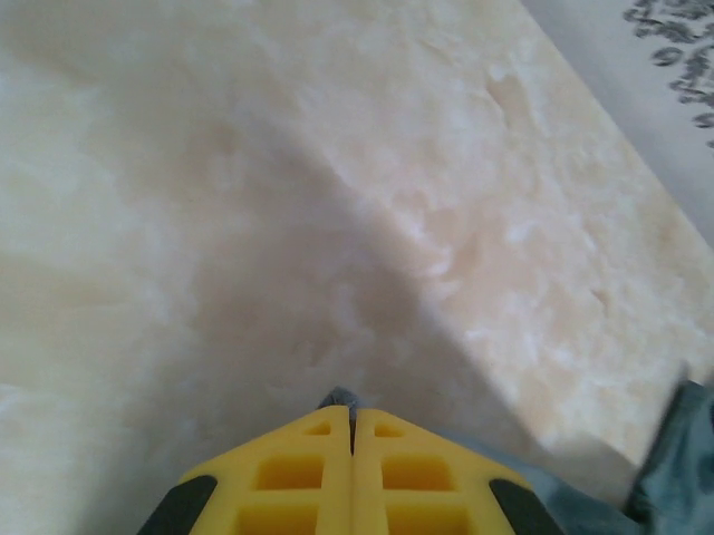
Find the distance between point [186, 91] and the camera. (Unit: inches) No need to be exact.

7 inches or so.

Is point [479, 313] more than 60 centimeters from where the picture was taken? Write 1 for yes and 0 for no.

0

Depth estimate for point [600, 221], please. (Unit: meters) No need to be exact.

0.30 meters or so.

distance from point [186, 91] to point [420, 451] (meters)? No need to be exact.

Best guess: 0.16 meters.

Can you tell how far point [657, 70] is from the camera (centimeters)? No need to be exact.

That's 27 centimeters.

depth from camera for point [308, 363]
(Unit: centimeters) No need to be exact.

Roughly 20 centimeters from the viewpoint.

